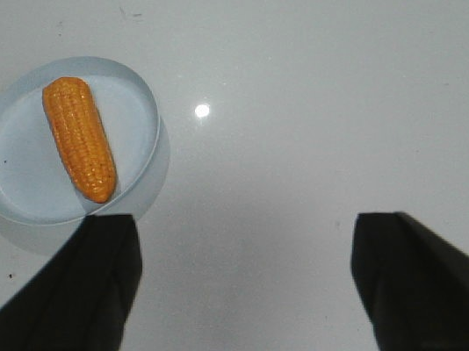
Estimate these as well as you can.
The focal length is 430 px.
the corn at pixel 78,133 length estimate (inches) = 5.0
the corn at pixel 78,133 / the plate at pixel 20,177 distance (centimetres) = 8.1
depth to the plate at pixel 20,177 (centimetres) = 42.2
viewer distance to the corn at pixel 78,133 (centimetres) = 39.7
